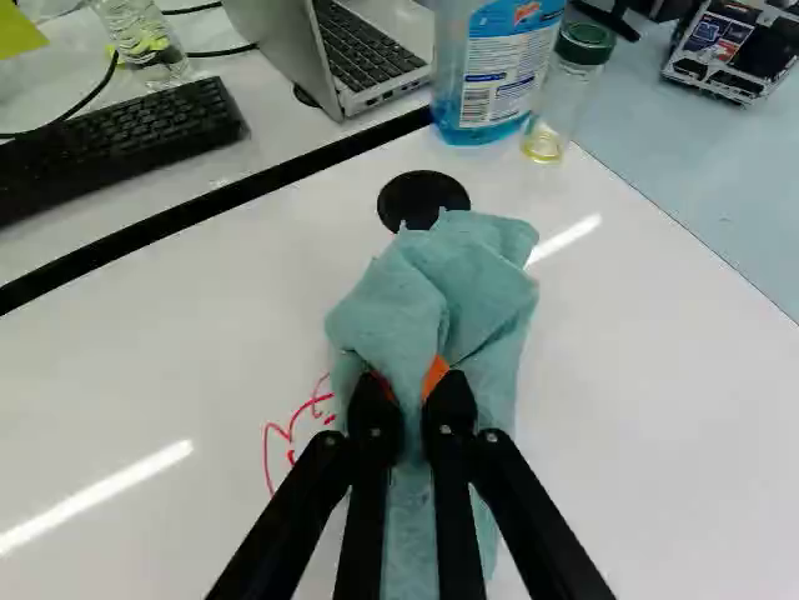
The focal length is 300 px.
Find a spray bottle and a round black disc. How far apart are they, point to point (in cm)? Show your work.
Spray bottle: at (493, 74), depth ≈ 26.3 cm
Round black disc: at (423, 195), depth ≈ 29.5 cm
Difference in the image plane ≈ 11.4 cm
Depth difference = 29.5 − 26.3 = 3.2 cm
Straight-line distance = √(difference in the image plane² + depth difference²) = √(11.4² + 3.2²) = 11.8 cm
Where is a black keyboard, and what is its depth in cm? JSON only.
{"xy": [119, 143], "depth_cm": 28.6}
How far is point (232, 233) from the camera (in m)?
0.28
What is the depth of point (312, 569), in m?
0.17
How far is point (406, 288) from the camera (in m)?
0.16
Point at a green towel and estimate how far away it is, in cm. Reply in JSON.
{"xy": [437, 288], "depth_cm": 16.9}
